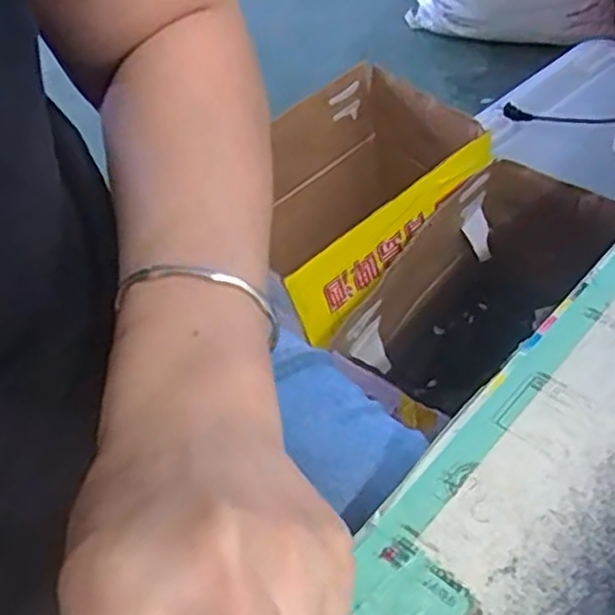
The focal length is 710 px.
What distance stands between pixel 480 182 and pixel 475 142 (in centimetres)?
4.7

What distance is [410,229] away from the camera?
79.2 centimetres

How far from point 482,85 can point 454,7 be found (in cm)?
17.4

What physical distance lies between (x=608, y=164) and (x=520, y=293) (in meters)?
0.257

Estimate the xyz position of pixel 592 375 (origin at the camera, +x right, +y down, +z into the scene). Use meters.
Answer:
(0.110, 0.026, 0.263)

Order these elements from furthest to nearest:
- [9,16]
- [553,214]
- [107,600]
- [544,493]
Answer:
[553,214] > [544,493] > [9,16] > [107,600]

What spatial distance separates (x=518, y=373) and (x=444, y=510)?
0.065 metres

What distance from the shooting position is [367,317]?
0.707 metres

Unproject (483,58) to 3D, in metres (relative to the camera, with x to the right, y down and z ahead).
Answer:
(0.405, -0.565, 1.656)

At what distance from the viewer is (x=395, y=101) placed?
91.3 cm

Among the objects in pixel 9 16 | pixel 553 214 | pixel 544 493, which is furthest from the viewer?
pixel 553 214

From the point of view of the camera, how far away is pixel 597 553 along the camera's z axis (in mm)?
220

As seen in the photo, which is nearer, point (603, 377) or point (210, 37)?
point (603, 377)

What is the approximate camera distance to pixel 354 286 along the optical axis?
2.477 ft

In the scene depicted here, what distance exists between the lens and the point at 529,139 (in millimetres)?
1015

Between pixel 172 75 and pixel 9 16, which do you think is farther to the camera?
pixel 172 75

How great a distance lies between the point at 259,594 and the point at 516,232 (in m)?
0.727

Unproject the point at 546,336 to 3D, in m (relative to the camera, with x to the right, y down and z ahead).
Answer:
(0.097, 0.011, 0.280)

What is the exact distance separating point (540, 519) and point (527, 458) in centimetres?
2.4

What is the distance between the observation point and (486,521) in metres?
0.234

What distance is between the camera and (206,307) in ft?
0.736

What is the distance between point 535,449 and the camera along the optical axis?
0.812ft

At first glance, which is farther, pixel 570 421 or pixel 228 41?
pixel 228 41
